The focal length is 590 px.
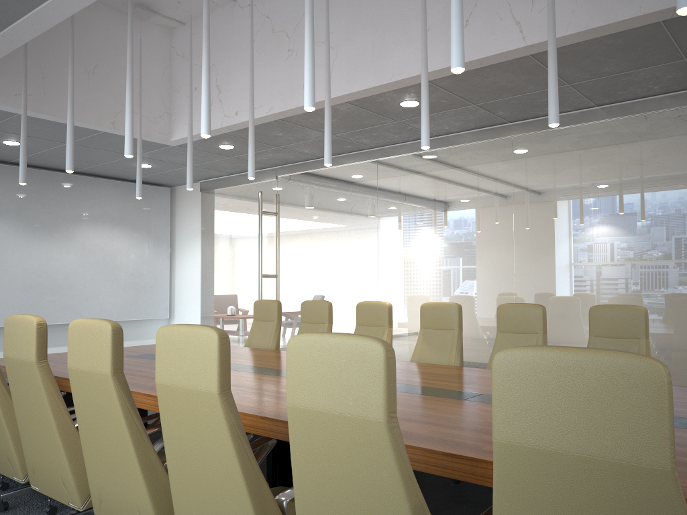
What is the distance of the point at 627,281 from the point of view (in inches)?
247

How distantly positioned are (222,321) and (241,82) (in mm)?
4758

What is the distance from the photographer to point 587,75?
18.1ft

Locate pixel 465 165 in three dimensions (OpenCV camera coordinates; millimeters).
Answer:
(1547, -1165, 7516)

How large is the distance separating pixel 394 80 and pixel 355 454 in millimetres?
4363

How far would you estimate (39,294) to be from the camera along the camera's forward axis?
9.41 meters

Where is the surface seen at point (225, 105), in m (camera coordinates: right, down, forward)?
(-1.43, -1.83, 7.18)

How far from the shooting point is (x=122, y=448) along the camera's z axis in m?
2.94

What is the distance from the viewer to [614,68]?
5332 mm

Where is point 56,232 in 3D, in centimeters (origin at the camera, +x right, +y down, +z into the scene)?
(-466, -41, 964)

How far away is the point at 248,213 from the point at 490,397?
23.6 ft

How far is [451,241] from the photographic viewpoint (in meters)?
7.62

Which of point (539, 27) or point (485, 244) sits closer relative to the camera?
point (539, 27)

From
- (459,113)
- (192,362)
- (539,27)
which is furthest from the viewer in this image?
(459,113)

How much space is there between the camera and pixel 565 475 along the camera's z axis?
58.9 inches

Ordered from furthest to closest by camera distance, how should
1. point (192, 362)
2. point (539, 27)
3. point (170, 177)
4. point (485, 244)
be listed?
point (170, 177) > point (485, 244) > point (539, 27) > point (192, 362)

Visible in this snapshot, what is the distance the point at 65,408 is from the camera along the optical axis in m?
3.45

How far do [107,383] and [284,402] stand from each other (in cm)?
100

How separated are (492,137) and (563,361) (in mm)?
6154

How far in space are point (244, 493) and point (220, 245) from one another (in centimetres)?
842

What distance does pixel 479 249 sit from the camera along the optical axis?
7.36m

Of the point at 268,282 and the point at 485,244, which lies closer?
the point at 485,244

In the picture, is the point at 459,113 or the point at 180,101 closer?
the point at 459,113
